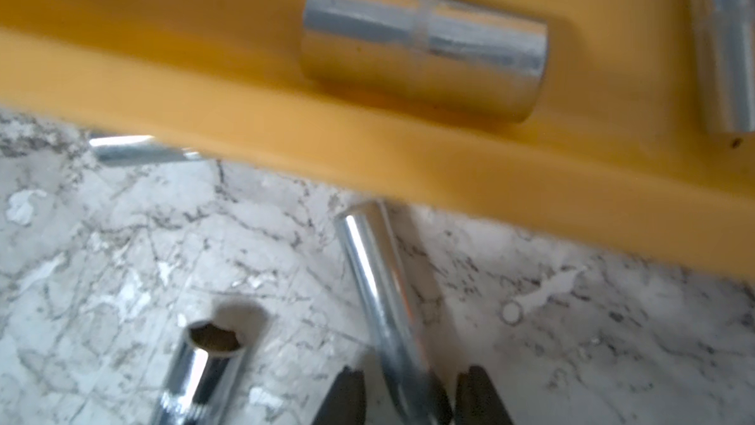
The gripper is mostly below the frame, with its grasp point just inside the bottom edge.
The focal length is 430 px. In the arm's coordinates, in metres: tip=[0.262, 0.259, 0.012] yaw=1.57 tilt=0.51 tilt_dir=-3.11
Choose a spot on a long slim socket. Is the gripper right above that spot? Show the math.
Long slim socket: pixel (390, 313)
Going straight down, the gripper lands at: (415, 400)
Error right in the picture ≈ -0.005 m
Error up in the picture ≈ 0.019 m
Picture right, in the arm's axes = (cos(yaw), sin(yaw)) = (cos(1.57), sin(1.57)) = (0.001, 1.000)
Picture up, in the arm's axes = (-sin(yaw), cos(yaw)) = (-1.000, 0.001)
Move = error right · picture right + error up · picture up = -0.005 · (0.001, 1.000) + 0.019 · (-1.000, 0.001) = (-0.019, -0.005) m
New position = tip + move = (0.262, 0.259) + (-0.019, -0.005) = (0.243, 0.254) m
Distance to move = √((-0.019)² + (-0.005)²) = 0.01965 m
Lined up (within 0.02 m)? 0.01965 < 0.02, so yes
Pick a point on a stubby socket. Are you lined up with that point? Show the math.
Stubby socket: pixel (197, 393)
Going straight down, the gripper lands at: (415, 400)
Error right in the picture ≈ -0.046 m
Error up in the picture ≈ 0.003 m
Picture right, in the arm's axes = (cos(yaw), sin(yaw)) = (cos(1.57), sin(1.57)) = (0.001, 1.000)
Picture up, in the arm's axes = (-sin(yaw), cos(yaw)) = (-1.000, 0.001)
Move = error right · picture right + error up · picture up = -0.046 · (0.001, 1.000) + 0.003 · (-1.000, 0.001) = (-0.003, -0.046) m
New position = tip + move = (0.262, 0.259) + (-0.003, -0.046) = (0.259, 0.213) m
Distance to move = √((-0.003)² + (-0.046)²) = 0.046 m
Lined up (within 0.02 m)? 0.046 ≥ 0.02, so no
